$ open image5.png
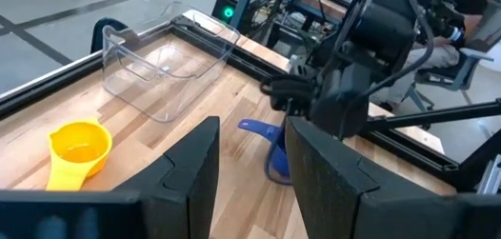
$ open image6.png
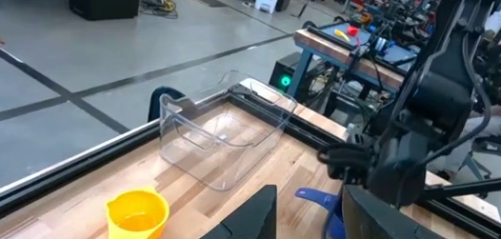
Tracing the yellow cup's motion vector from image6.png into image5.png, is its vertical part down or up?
Up
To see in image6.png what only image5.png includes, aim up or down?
Down
